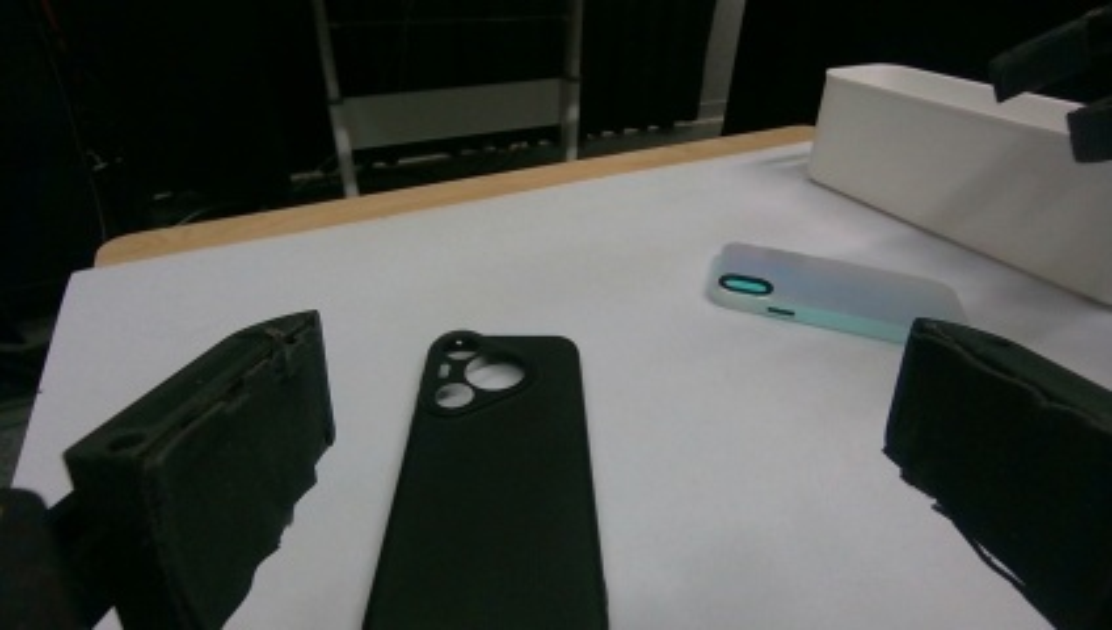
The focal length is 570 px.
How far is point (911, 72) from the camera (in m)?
0.507
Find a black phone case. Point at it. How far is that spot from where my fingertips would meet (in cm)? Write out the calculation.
Where the fingertips would meet: pixel (604, 353), depth ≈ 11.4 cm
Black phone case: pixel (491, 557), depth ≈ 19.6 cm
Ahead = object depth - fingertip depth = 19.6 - 11.4 = 8.2 cm
Right of the fingertips ≈ -3.2 cm
Down from the fingertips ≈ 7.6 cm
Straight-line distance = √(ahead² + right² + down²) = √(8.2² + (-3.2)² + 7.6²) = 11.6 cm
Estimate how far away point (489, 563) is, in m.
0.194
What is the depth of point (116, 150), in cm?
162.3
